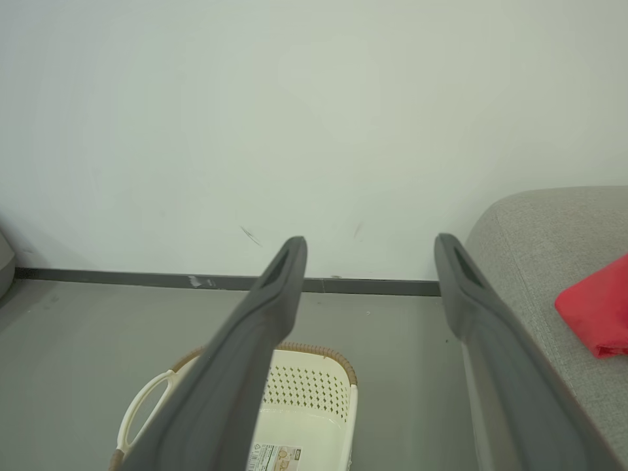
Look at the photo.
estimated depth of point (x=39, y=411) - 69.5 cm
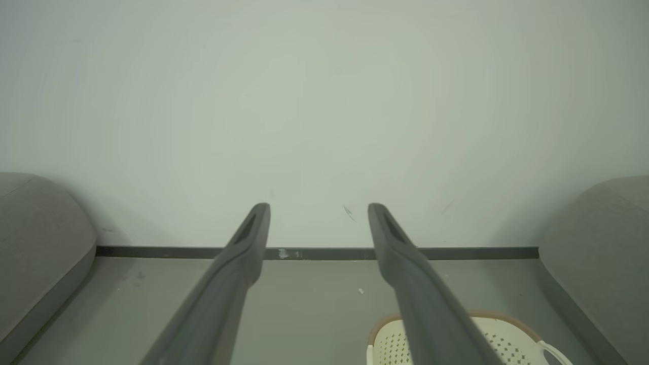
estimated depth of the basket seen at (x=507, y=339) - 42.1 cm
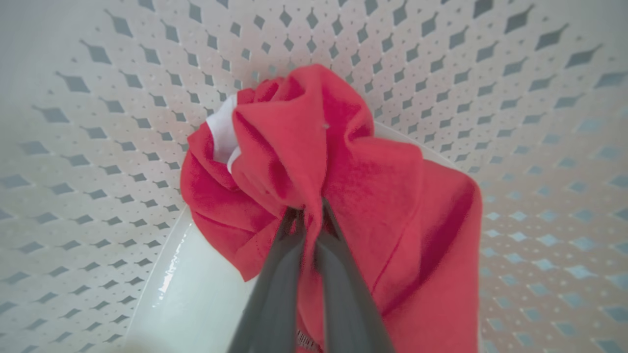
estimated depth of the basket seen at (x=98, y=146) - 10.9 cm
